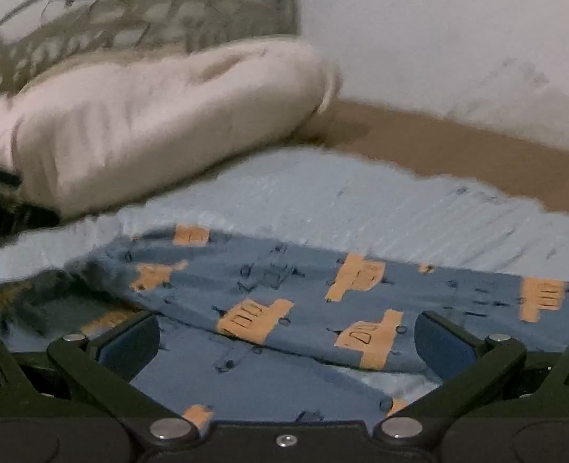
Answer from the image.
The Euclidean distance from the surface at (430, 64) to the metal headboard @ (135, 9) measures 45.3 inches.
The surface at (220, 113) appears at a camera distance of 26.2 inches.
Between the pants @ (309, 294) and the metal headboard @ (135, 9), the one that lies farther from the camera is the metal headboard.
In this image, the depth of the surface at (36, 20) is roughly 41.3 inches.
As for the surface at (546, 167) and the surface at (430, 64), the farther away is the surface at (430, 64).
